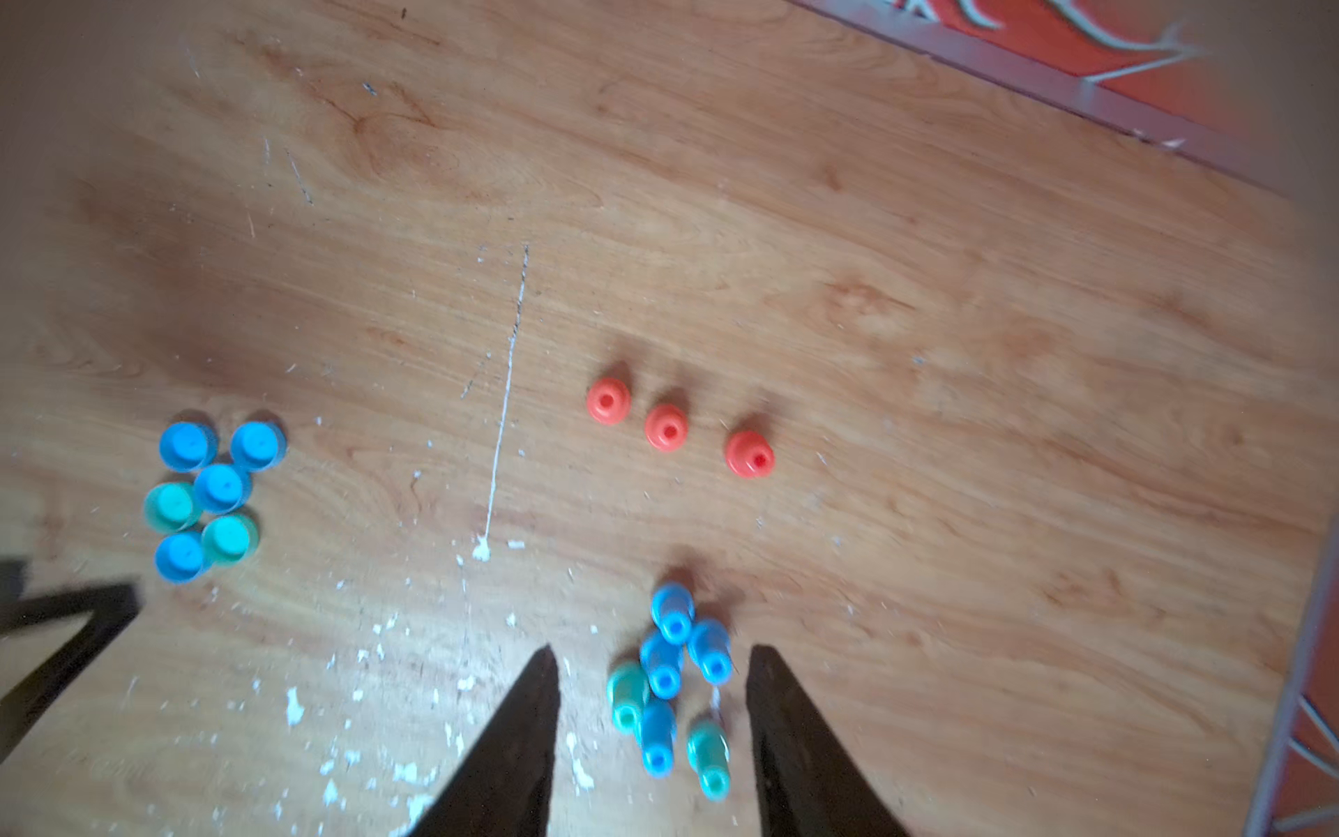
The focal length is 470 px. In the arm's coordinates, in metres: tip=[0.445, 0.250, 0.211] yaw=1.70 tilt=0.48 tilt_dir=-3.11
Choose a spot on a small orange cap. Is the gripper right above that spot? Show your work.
Small orange cap: at (607, 399)
Spot straight below the gripper: (642, 501)
Error right in the picture ~ -0.021 m
Error up in the picture ~ 0.057 m
Picture right, in the arm's axes = (cos(yaw), sin(yaw)) = (cos(1.70), sin(1.70)) = (-0.129, 0.992)
Picture up, in the arm's axes = (-sin(yaw), cos(yaw)) = (-0.992, -0.129)
Move = error right * picture right + error up * picture up = -0.021 * (-0.129, 0.992) + 0.057 * (-0.992, -0.129) = (-0.054, -0.028) m
New position = tip + move = (0.445, 0.250) + (-0.054, -0.028) = (0.391, 0.222) m
Distance to move = sqrt((-0.054)**2 + (-0.028)**2) = 0.061 m
Lined up (within 0.02 m)? 0.061 >= 0.02, so no
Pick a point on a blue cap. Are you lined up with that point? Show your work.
Blue cap: at (258, 448)
Spot straight below the gripper: (642, 501)
Error right in the picture ~ -0.224 m
Error up in the picture ~ 0.028 m
Picture right, in the arm's axes = (cos(yaw), sin(yaw)) = (cos(1.70), sin(1.70)) = (-0.129, 0.992)
Picture up, in the arm's axes = (-sin(yaw), cos(yaw)) = (-0.992, -0.129)
Move = error right * picture right + error up * picture up = -0.224 * (-0.129, 0.992) + 0.028 * (-0.992, -0.129) = (0.001, -0.226) m
New position = tip + move = (0.445, 0.250) + (0.001, -0.226) = (0.446, 0.024) m
Distance to move = sqrt(0.001**2 + (-0.226)**2) = 0.226 m
Lined up (within 0.02 m)? 0.226 >= 0.02, so no
